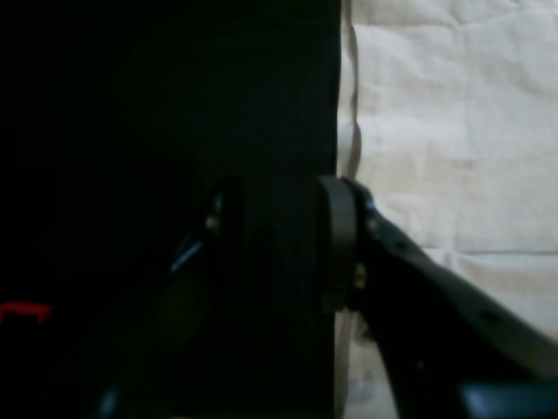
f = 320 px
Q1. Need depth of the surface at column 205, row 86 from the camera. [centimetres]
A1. approximately 19 centimetres

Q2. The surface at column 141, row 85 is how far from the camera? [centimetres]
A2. approximately 20 centimetres

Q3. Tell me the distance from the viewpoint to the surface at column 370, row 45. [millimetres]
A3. approximately 178 millimetres

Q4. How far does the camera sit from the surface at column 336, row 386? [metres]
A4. approximately 0.18 metres

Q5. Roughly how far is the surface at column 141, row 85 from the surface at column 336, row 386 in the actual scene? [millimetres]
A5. approximately 212 millimetres

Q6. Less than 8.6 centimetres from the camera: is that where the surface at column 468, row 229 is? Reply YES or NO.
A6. NO

